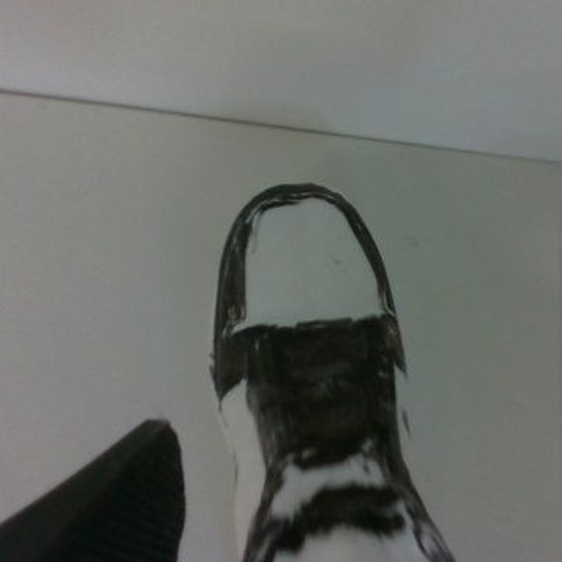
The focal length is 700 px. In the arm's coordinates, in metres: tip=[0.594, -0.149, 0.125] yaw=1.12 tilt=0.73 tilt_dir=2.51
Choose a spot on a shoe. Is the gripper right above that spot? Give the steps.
Shoe: at (313, 375)
Spot straight below the gripper: (363, 491)
Offset right in the image ≈ -0.010 m
Offset up in the image ≈ 0.027 m
Image right, in the arm's axes = (cos(yaw), sin(yaw)) = (cos(1.12), sin(1.12)) = (0.436, 0.900)
Image up, in the arm's axes = (-sin(yaw), cos(yaw)) = (-0.900, 0.436)
Move = offset right * image right + offset up * image up = -0.010 * (0.436, 0.900) + 0.027 * (-0.900, 0.436) = (-0.029, 0.003) m
Target = tip + move = (0.594, -0.149) + (-0.029, 0.003) = (0.565, -0.146) m
Length of the move = sqrt((-0.029)^2 + 0.003^2) = 0.029 m
Lined up (within 0.02 m)? 0.029 >= 0.02, so no
